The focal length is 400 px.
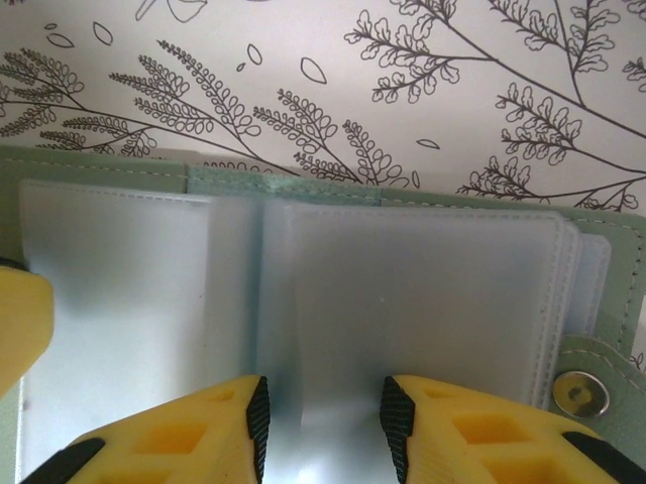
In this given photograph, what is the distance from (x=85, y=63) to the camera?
0.088 meters

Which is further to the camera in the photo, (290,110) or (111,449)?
(290,110)

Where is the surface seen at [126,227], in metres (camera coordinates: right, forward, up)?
(-0.044, 0.087, 0.003)

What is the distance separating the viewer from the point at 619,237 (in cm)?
8.5

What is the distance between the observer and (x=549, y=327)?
7.9 centimetres

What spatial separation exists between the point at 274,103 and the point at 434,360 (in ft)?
0.215

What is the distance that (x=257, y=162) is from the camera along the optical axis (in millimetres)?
89

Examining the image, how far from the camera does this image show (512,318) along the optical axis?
0.262 feet

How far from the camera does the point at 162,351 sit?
0.090m

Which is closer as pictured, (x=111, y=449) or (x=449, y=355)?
(x=111, y=449)

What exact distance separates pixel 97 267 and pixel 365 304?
61 mm

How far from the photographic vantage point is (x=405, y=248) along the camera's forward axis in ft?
0.258

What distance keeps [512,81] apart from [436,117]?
0.055ft

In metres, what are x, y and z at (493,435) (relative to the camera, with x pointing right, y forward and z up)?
(0.030, 0.071, -0.035)

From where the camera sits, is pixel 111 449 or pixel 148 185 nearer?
pixel 111 449

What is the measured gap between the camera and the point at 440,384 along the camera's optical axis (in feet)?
0.265

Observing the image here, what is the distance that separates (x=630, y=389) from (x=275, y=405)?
0.253ft

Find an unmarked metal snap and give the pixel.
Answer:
[577, 394]

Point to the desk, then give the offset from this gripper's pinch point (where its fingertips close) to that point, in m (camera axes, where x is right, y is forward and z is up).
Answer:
[304,61], offset (-0.006, -0.009, 0.074)

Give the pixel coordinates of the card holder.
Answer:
(404, 292)
